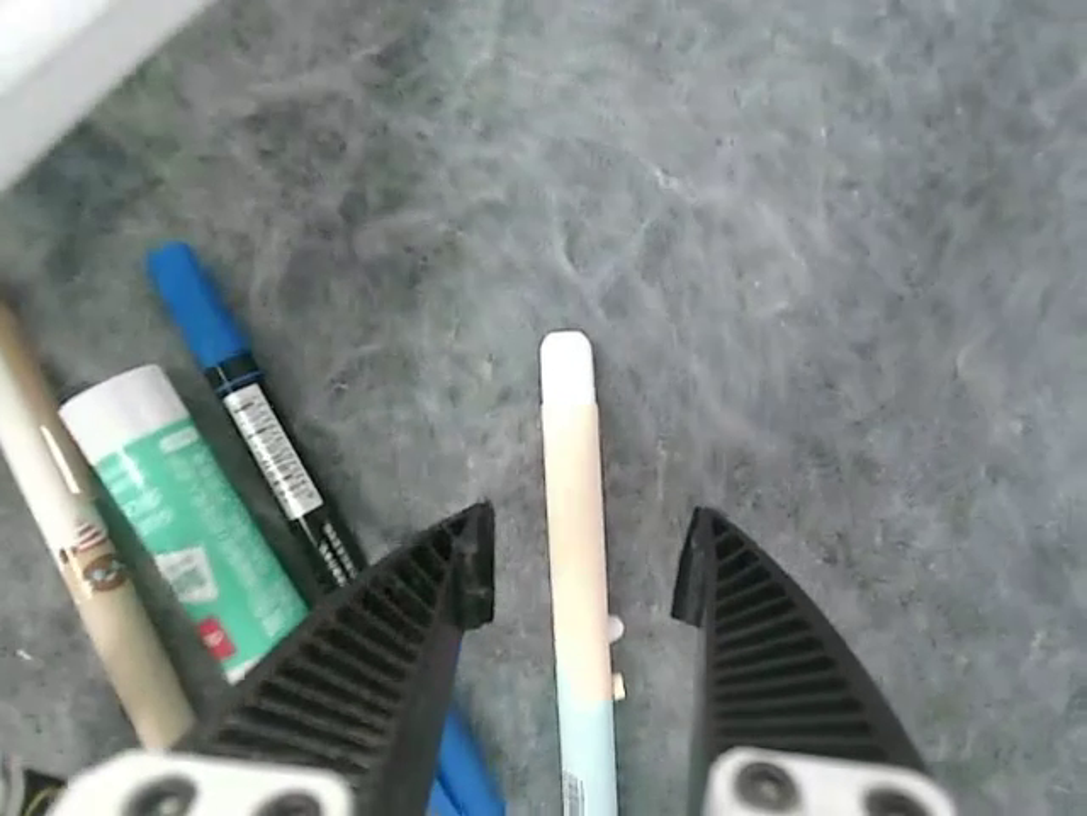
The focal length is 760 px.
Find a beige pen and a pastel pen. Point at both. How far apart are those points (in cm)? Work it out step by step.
Beige pen: at (75, 560), depth ≈ 15.8 cm
Pastel pen: at (573, 495), depth ≈ 16.6 cm
Difference across the image ≈ 10.3 cm
Depth difference = 16.6 - 15.8 = 0.8 cm
Total distance = √(difference across the image² + depth difference²) = √(10.3² + 0.8²) = 10.3 cm
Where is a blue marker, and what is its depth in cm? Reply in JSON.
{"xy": [238, 408], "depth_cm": 15.9}
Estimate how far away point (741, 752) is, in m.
0.078
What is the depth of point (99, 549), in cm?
16.0
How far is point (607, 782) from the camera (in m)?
0.173
